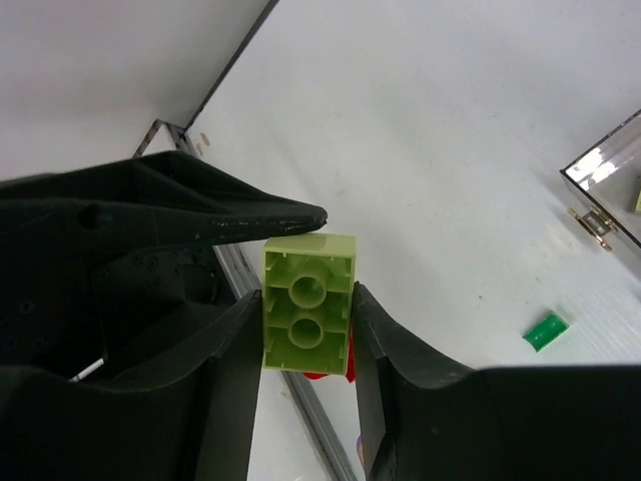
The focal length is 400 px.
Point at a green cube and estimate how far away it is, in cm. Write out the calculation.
Pixel: (307, 276)
Edges: (303, 370), (311, 235)
Size in the image = sqrt((311 - 303)**2 + (370 - 235)**2) = 135 px
True size ~ 4.8 cm
Distance from the camera = focal length * true size / size in the image = 400 * 4.8 / 135 = 14.2 cm
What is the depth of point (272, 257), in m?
0.140
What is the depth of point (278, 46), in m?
0.521
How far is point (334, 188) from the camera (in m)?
0.453
